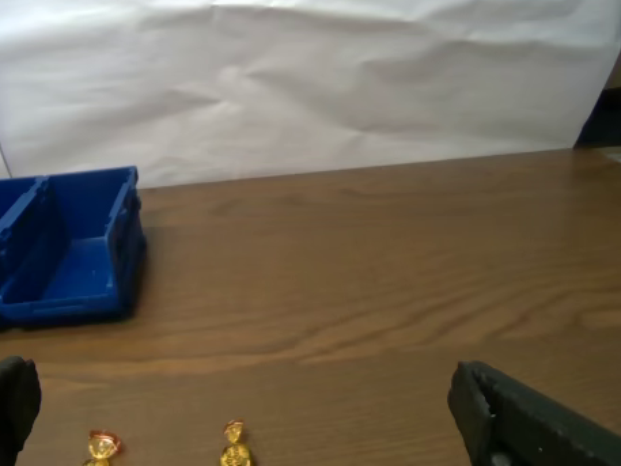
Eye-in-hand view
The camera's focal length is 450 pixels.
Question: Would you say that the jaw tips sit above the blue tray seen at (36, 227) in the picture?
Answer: no

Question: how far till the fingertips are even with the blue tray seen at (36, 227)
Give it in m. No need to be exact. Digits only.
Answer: 0.29

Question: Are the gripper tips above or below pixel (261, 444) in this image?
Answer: above

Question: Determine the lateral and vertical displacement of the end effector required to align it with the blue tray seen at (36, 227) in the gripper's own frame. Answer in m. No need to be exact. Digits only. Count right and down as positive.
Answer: -0.21, 0.13

